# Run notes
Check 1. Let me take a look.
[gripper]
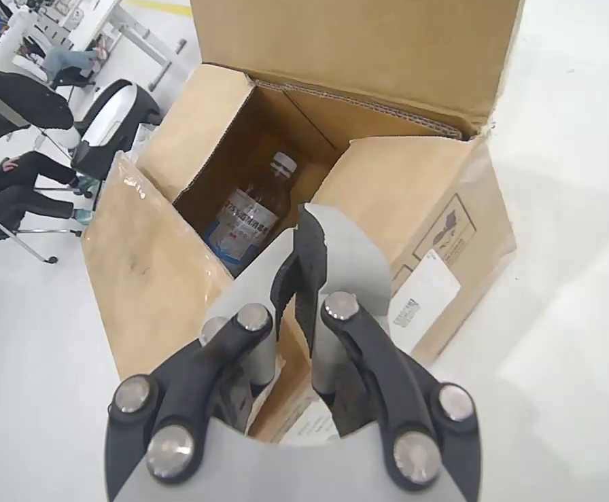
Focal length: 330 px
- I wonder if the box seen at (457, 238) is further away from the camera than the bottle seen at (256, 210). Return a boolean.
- false
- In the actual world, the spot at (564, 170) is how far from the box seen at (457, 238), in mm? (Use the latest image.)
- 146mm
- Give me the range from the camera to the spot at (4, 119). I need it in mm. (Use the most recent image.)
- 211mm
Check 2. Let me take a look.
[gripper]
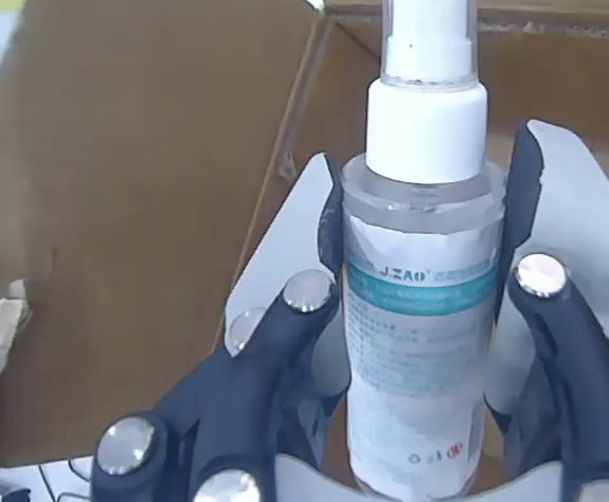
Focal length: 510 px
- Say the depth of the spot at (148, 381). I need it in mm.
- 253mm
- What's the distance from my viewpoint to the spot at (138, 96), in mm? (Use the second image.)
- 214mm
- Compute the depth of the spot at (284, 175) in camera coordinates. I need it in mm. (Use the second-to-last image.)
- 377mm
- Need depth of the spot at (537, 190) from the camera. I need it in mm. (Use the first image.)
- 247mm
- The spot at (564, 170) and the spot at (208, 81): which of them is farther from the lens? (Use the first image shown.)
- the spot at (208, 81)
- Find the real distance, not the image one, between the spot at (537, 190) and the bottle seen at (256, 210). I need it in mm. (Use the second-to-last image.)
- 265mm
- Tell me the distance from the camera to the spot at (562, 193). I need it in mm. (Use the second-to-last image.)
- 237mm
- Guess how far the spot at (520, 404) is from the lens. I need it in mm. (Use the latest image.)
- 86mm
